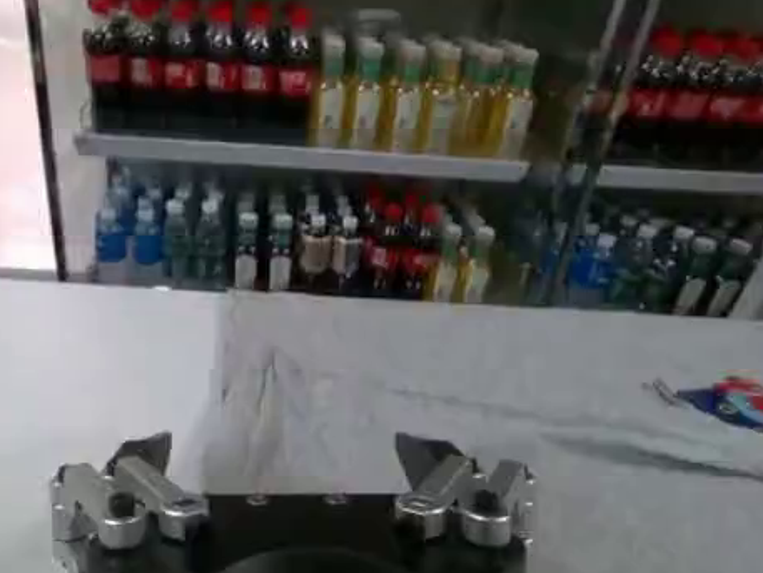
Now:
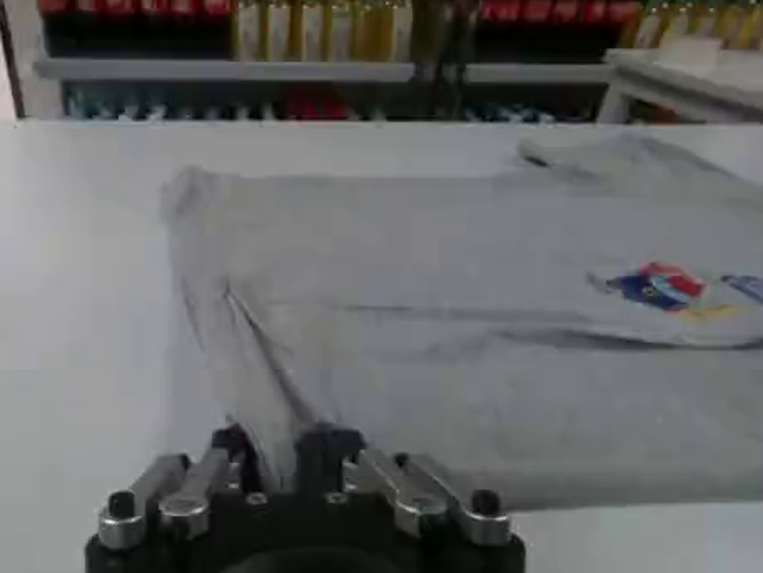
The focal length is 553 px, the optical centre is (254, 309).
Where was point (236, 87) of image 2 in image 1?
[309, 173]
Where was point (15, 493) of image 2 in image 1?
out of view
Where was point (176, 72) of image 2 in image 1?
[240, 158]
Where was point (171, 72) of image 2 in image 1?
[234, 157]
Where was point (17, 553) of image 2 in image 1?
out of view
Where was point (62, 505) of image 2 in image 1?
out of view
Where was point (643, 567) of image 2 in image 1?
out of view
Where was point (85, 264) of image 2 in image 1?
out of view
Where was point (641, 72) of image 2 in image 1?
out of view
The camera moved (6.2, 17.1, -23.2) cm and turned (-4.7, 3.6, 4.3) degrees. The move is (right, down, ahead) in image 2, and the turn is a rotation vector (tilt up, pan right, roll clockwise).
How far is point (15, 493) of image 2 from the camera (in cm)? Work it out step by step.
Match in image 1: out of view, so can't triangulate
Depth ≈ 20.5 cm
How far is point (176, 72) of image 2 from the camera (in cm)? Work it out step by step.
Match in image 1: (240, 158)
Lens distortion: small
Corrected for the turn = (240, 158) rotated by (4.7, -3.6, -4.3) degrees = (191, 110)
Disparity in y = 110 - 72 = 38 px
Pixels from centre = 110 - 309 = -199 px
Depth = (focal length × move down - pixels from centre × move ahead) / disparity = (553 × 17.1 - (-199) × (-23.2)) / 38 = (9456.3 - 4616.8) / 38 = 4839.5 / 38 = 127.4 cm
